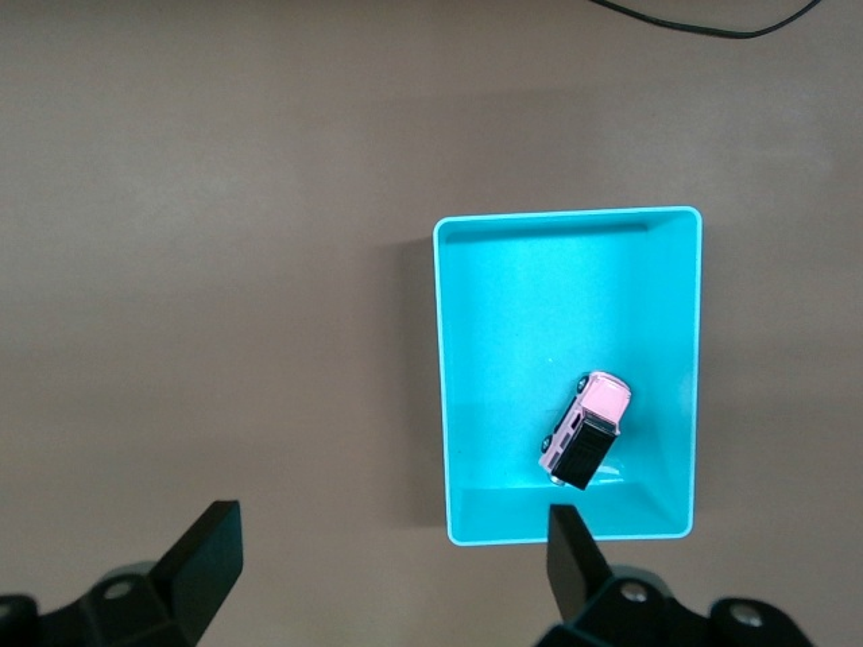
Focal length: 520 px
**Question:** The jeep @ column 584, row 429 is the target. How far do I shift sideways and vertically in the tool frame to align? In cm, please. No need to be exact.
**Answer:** It's 17cm to the right and 9cm down in the gripper's frame.

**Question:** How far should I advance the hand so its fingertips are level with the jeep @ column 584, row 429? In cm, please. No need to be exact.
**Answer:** About 36cm, forward only.

